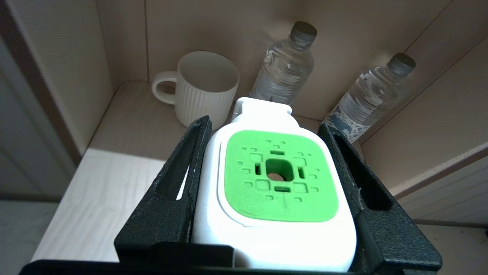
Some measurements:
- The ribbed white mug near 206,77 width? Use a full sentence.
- The ribbed white mug near 206,77 is approximately 11.6 cm in width.
